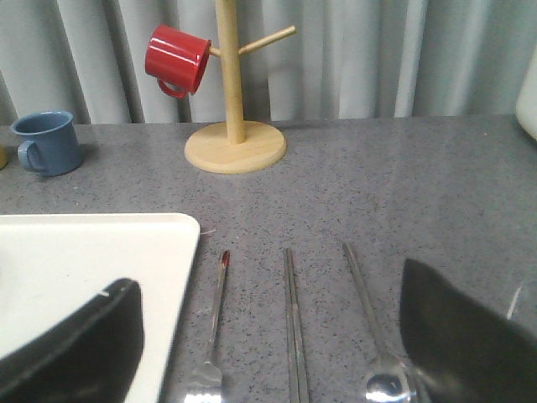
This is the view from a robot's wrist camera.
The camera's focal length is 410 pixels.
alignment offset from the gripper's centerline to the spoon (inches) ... 3.4 right and 6.4 down
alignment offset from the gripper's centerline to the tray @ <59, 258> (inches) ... 8.4 left and 5.4 down
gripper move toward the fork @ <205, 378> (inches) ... 1.9 left, 6.5 down and 5.6 forward
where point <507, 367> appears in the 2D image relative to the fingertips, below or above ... below
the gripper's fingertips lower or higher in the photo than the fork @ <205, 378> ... higher
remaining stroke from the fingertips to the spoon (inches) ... 5.4
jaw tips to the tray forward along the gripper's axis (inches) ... 10.6
